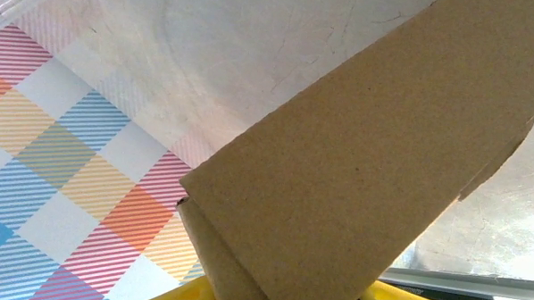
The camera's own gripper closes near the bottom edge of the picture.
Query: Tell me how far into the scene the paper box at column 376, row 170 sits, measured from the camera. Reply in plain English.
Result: Around 86 mm.
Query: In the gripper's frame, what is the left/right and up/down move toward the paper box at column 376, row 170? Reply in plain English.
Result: Shift 22 mm to the right and 32 mm up.
